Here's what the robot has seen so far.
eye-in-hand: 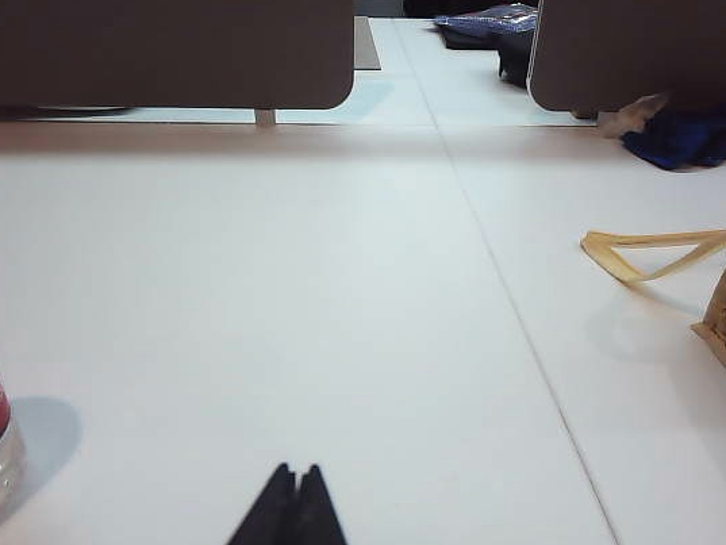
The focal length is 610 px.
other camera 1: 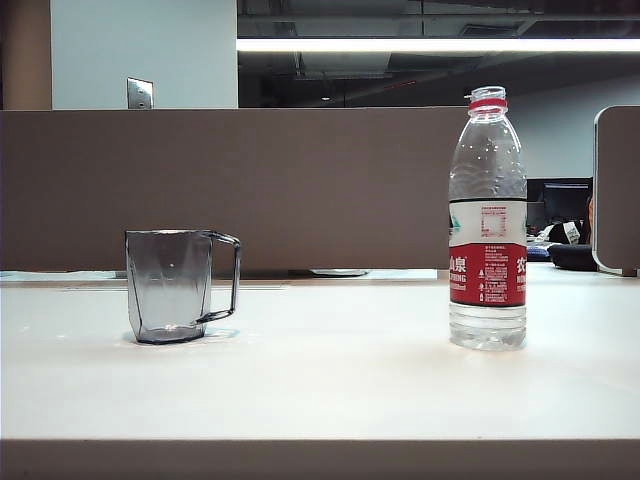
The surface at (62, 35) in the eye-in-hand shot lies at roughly 0.64 meters from the camera.
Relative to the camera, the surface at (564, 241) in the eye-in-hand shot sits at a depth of 0.49 meters.
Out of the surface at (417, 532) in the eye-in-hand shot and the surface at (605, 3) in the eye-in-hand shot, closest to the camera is the surface at (417, 532) in the eye-in-hand shot.
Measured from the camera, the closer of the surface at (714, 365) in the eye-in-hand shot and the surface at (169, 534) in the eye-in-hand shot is the surface at (169, 534) in the eye-in-hand shot.
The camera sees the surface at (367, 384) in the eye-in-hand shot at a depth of 0.34 meters.
